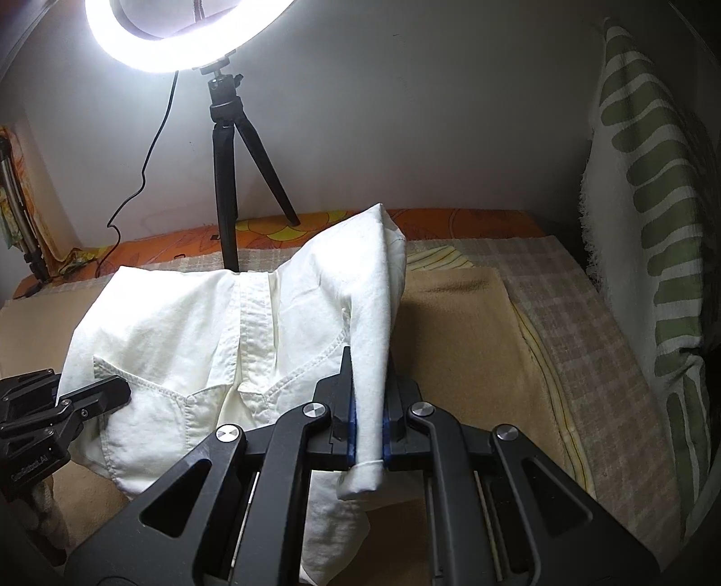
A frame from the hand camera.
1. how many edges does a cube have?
12 edges
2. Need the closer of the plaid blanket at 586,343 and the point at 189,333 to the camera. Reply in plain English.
The point at 189,333 is in front.
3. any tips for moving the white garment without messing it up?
Lift slowly, keep the fabric from bunching.
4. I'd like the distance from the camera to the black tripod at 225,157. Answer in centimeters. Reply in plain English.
Approximately 20.4 cm.
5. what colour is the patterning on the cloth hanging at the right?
The pattern on it is green.
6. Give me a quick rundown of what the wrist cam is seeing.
A black gripper is pinching part of a white garment with stitched seams and pockets, and another black gripper is at the left edge. The garment is over layered cloths, including a tan one and a plaid one. Behind it are a lit ring light on a tripod and a plain wall, with a green and white cloth hanging on the right.
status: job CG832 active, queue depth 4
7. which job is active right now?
CG832
